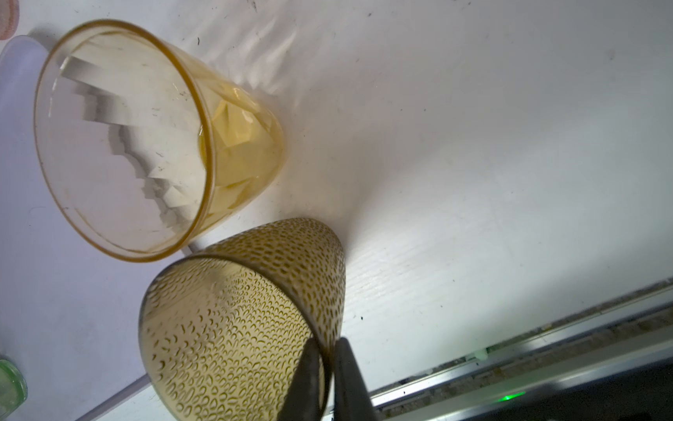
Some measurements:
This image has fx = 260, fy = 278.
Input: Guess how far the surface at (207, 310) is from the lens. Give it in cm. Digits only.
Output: 12.8
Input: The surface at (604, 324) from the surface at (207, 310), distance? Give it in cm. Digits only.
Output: 22.4
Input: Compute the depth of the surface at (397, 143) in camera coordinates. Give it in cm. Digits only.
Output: 15.8
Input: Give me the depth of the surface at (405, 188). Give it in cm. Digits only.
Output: 16.3
